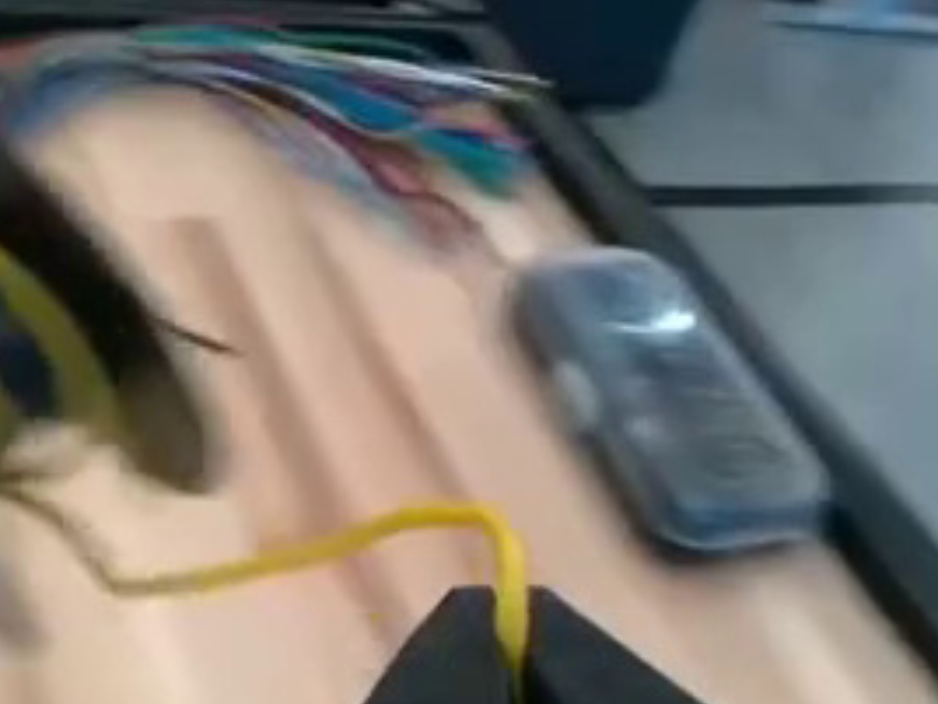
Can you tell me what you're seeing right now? A blurry view of a pale surface with a dark edge, holding a bundle of colourful wires, a clear-topped grey case and a yellow cord that runs down to the dark gripper.
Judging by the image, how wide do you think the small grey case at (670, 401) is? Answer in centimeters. 7.7 centimeters
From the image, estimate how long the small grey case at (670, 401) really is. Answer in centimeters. I'd say 15.2 centimeters.
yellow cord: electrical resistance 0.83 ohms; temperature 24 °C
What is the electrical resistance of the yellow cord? 0.83 ohms
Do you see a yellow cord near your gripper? Yes, there is one.
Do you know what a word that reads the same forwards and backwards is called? A palindrome
